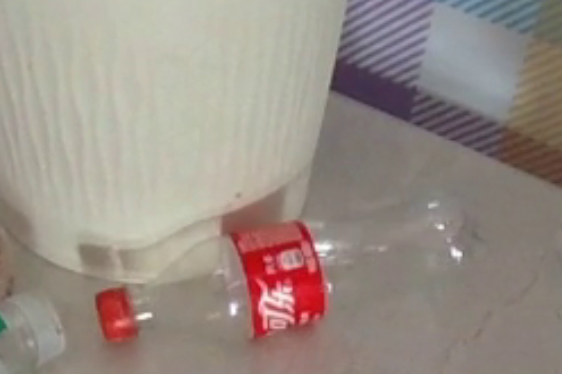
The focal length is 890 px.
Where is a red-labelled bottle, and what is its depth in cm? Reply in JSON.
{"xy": [291, 273], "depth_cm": 51.4}
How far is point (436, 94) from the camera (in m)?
0.799
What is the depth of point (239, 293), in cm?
52.0
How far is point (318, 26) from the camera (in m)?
0.480
